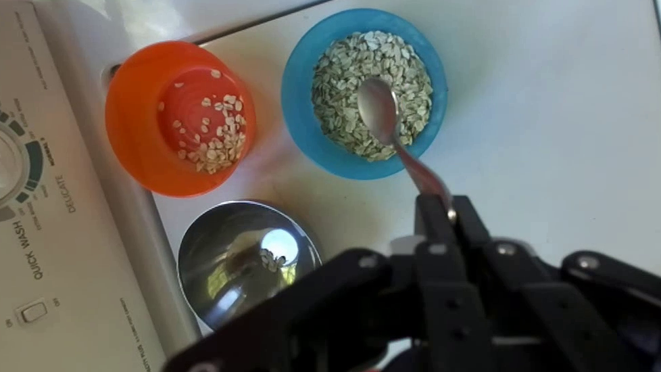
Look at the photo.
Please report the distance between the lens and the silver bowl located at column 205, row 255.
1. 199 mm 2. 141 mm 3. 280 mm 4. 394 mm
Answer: 4
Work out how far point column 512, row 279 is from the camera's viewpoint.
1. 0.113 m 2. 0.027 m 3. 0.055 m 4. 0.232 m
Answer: 1
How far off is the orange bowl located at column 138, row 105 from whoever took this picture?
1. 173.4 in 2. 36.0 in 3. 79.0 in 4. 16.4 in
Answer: 4
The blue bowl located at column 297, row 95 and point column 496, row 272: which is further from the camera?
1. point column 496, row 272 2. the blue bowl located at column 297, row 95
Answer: 2
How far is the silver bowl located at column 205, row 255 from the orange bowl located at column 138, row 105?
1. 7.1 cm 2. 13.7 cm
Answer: 2
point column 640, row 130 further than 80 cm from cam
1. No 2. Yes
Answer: 1
